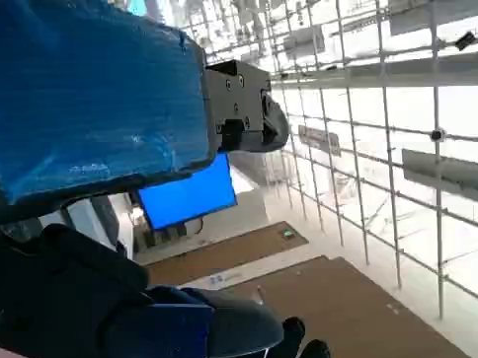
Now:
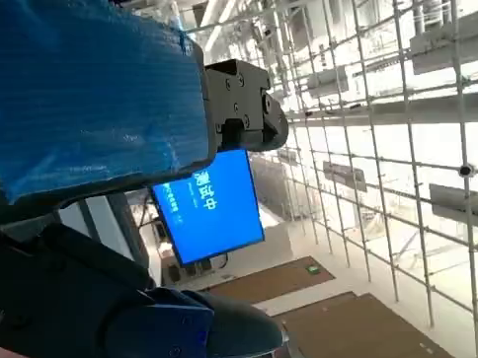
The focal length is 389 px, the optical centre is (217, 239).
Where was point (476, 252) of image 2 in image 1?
[443, 217]
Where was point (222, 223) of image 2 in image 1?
[194, 187]
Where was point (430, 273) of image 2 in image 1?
[399, 237]
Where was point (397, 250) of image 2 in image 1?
[369, 214]
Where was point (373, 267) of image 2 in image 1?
[346, 232]
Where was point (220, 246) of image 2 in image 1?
[193, 211]
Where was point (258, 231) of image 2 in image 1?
[230, 195]
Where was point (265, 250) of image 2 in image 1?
[240, 215]
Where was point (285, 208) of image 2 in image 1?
[261, 173]
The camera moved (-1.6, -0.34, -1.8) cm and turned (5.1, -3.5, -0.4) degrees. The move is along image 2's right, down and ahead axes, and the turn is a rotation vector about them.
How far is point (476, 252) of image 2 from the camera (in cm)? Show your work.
Match in image 1: (443, 217)
Lens distortion: small
With the camera's turn undone = (443, 217) rotated by (-5.1, 3.5, 0.4) degrees = (476, 253)
Shift in y = 253 - 252 = 1 px, too small to triangulate
Estimated depth ~ 289.8 cm
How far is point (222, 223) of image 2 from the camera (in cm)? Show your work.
Match in image 1: (194, 187)
Lens distortion: small
With the camera's turn undone = (194, 187) rotated by (-5.1, 3.5, 0.4) degrees = (218, 222)
Shift in x = 218 - 222 = -4 px, too small to triangulate
Estimated depth ~ 144.2 cm
